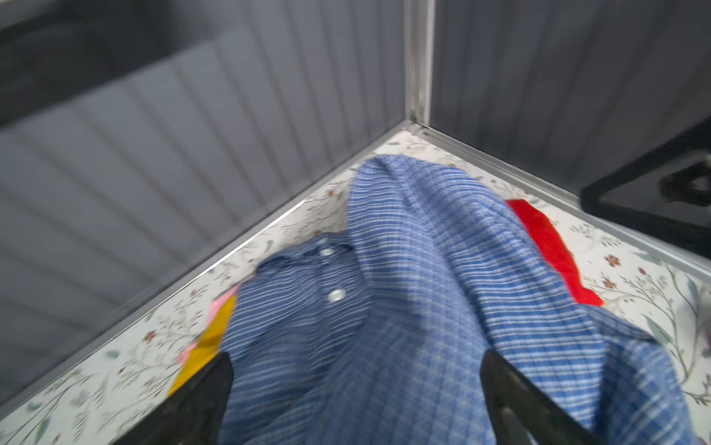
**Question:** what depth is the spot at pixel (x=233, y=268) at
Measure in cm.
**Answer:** I'd say 43.8 centimeters.

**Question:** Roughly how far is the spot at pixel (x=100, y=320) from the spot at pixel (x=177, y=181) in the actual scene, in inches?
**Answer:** About 10.5 inches, straight-line.

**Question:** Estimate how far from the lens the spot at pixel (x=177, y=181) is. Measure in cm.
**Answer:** Depth: 38.3 centimeters.

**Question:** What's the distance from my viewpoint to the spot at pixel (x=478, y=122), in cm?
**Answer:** It's 52.6 centimeters away.

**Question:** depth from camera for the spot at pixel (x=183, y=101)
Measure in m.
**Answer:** About 0.336 meters.

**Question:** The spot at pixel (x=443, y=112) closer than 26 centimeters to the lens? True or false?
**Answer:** false

